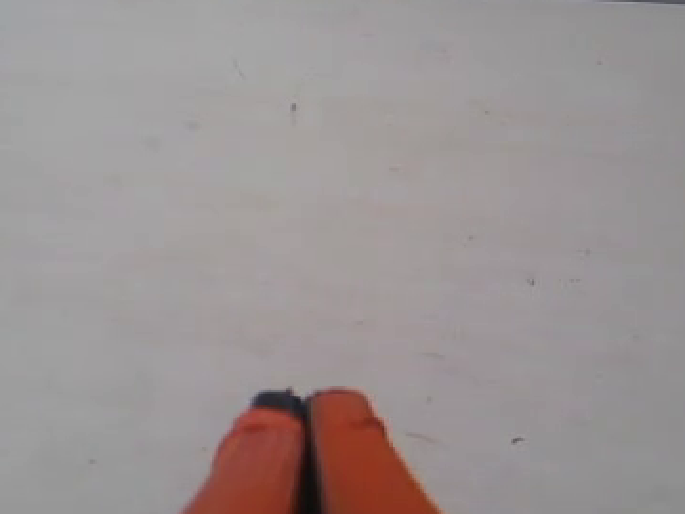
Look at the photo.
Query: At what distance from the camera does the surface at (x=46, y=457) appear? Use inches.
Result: It's roughly 13.0 inches from the lens.
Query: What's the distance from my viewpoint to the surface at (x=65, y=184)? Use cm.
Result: Looks like 46.1 centimeters.
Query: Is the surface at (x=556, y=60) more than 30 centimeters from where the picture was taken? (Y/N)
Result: Y.
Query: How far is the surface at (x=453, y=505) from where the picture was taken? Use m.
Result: Looks like 0.321 meters.
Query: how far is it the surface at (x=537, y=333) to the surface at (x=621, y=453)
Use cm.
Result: approx 6.3 centimeters
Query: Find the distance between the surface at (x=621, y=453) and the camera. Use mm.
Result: The surface at (x=621, y=453) sits about 339 millimeters away.
